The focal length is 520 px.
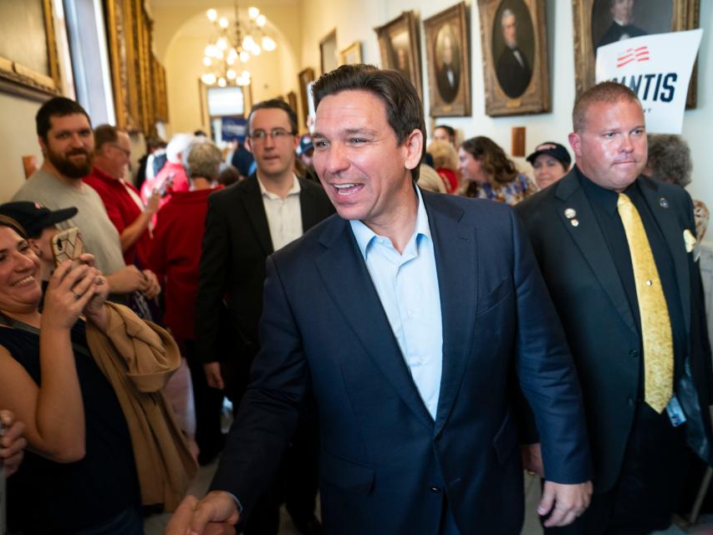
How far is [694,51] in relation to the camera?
246 centimetres

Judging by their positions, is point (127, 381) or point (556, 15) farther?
point (556, 15)

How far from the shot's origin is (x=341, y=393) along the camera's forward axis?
145 centimetres

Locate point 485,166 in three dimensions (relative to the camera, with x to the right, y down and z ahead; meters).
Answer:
(1.09, -0.85, 4.44)

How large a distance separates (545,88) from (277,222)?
298cm

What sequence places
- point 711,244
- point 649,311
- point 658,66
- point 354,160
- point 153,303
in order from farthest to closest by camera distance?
point 153,303, point 711,244, point 658,66, point 649,311, point 354,160

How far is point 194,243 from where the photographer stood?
132 inches

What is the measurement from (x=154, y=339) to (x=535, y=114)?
4.17 m

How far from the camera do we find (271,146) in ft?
8.73

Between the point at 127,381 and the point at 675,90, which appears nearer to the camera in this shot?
the point at 127,381

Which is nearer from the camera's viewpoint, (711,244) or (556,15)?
(711,244)

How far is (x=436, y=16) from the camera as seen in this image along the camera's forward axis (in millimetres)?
6308

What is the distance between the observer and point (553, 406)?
5.17 ft

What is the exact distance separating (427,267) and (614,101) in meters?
1.25

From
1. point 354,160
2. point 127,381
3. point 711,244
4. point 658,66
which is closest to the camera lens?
point 354,160

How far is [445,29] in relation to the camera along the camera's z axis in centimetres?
617

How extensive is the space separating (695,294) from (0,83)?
12.8ft

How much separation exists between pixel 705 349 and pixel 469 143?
2.60 meters

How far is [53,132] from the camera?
9.66 ft

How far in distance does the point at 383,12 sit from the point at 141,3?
6.53 m

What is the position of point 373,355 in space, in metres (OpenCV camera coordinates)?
(0.04, 0.24, 1.41)

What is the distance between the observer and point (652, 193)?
229 centimetres

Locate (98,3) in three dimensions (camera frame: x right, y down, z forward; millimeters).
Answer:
(-4050, -4133, 8008)
